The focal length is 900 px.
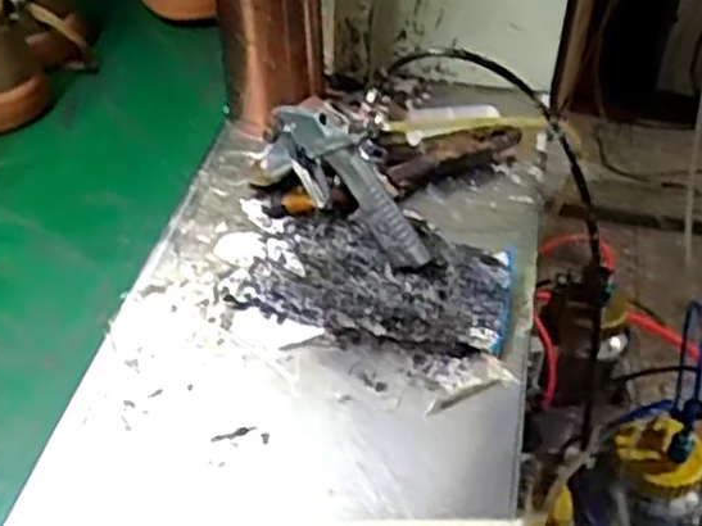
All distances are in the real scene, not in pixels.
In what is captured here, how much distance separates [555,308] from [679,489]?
278 mm

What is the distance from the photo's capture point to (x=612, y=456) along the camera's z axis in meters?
1.03

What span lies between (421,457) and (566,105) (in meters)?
1.54

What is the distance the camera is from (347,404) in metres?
0.48

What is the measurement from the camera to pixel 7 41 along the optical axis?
67.3cm

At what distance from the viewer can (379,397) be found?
485mm

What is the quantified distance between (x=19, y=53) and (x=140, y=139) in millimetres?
112

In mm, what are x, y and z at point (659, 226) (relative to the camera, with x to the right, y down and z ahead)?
(564, -67, 1676)

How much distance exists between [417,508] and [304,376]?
0.10 meters

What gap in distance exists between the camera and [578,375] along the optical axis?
122.3 centimetres

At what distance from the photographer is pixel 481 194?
0.62 metres

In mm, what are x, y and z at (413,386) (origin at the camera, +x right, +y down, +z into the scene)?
(34, 68, 493)

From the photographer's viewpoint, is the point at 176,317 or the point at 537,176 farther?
the point at 537,176

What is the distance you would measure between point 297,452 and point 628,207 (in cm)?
138.3

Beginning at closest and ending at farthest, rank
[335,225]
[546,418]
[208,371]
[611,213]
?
[208,371], [335,225], [546,418], [611,213]

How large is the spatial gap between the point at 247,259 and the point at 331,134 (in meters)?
0.10

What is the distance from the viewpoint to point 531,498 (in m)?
0.96

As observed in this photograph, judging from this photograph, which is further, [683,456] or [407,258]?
[683,456]

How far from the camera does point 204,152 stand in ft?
2.18

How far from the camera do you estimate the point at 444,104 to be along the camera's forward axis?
71.2 cm

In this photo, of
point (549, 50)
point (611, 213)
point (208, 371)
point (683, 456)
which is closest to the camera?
point (208, 371)

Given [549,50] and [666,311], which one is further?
[666,311]

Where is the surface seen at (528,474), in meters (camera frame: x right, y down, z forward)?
(0.188, 0.224, 0.963)
